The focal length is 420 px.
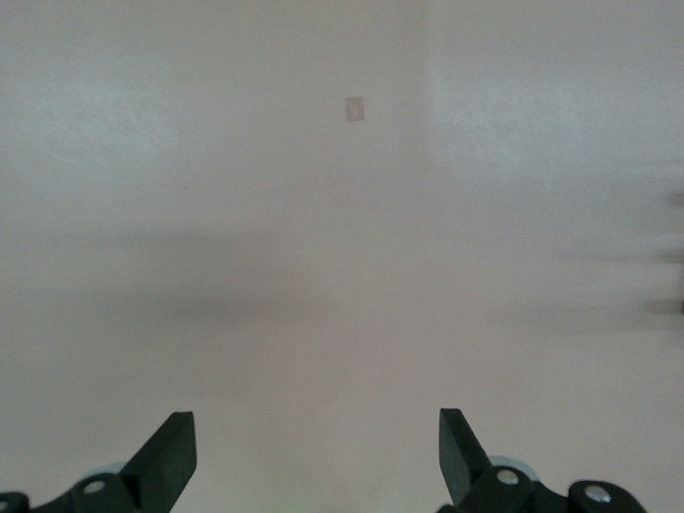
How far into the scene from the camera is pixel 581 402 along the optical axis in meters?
0.620

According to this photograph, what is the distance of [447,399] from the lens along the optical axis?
24.57 inches

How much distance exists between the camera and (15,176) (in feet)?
1.865

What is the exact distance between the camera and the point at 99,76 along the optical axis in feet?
1.769

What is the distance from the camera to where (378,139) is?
1.800ft

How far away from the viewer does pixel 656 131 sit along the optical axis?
53.9 centimetres

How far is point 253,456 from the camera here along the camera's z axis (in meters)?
0.652

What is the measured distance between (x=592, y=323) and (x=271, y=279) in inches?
18.37

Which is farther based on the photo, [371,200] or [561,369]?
[561,369]

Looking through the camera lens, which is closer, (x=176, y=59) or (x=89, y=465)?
(x=176, y=59)

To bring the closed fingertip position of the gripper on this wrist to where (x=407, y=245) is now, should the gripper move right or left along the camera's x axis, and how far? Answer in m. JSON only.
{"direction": "right", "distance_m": 0.097}

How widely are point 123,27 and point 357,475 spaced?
0.720m

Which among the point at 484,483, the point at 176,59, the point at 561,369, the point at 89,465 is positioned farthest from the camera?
the point at 89,465

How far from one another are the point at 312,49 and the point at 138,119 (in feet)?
0.817

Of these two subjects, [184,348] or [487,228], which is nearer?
[487,228]

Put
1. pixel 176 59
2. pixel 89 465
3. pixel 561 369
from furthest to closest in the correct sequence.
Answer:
pixel 89 465
pixel 561 369
pixel 176 59

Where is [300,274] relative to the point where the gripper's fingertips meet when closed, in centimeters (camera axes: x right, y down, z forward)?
(-5.3, -4.4, 42.5)

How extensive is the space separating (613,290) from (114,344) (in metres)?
0.733

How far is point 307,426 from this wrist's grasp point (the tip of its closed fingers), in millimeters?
515

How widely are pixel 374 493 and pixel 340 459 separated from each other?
0.083m

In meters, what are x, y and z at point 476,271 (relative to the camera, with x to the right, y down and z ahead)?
(0.184, 0.015, 0.583)

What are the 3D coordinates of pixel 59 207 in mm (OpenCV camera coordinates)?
(-401, -75, 576)

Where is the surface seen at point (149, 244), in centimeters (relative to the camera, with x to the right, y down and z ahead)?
(-27.8, -2.4, 58.4)

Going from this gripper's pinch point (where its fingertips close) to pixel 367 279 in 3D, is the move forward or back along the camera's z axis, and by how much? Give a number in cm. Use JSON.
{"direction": "forward", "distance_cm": 42.4}

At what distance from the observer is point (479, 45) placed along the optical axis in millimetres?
522

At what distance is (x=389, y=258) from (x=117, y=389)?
46.3 cm

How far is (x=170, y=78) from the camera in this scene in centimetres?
53.8
